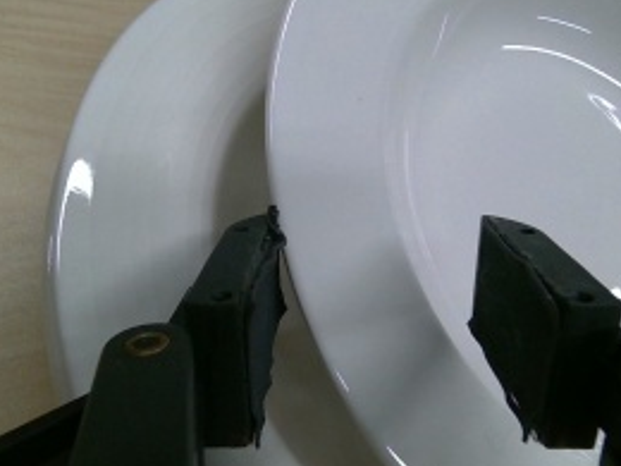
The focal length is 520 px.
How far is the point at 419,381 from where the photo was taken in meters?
0.088

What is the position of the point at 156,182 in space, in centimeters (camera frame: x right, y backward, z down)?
(-3.1, -10.8, -1.0)

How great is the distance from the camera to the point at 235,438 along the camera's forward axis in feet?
0.244

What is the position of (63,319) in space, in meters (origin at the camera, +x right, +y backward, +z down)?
(-0.041, -0.089, 0.014)

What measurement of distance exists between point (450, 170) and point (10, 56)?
13.0 centimetres

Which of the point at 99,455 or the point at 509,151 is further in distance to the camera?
the point at 509,151

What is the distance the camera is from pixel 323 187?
9.9cm

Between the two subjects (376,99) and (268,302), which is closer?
(268,302)

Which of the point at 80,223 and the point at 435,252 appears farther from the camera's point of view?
the point at 435,252

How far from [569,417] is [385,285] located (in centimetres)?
3.7

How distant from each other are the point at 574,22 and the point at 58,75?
0.561ft

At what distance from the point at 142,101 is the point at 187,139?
12 mm

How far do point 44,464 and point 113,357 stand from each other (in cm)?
1.5

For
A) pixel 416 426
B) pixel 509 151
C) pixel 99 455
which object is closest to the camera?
pixel 99 455

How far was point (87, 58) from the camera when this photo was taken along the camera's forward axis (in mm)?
159

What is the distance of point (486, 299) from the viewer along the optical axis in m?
0.089

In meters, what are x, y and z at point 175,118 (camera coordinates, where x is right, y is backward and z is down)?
(-0.029, -0.115, -0.025)

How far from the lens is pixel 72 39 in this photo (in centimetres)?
16.0

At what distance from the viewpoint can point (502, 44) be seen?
0.573ft

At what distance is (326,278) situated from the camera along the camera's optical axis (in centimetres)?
9.3

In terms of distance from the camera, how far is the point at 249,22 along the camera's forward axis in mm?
138

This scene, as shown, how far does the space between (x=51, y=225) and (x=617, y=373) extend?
0.304ft

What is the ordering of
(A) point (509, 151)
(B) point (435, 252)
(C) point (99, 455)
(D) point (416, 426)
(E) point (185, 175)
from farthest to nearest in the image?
(A) point (509, 151) > (B) point (435, 252) > (E) point (185, 175) > (D) point (416, 426) > (C) point (99, 455)
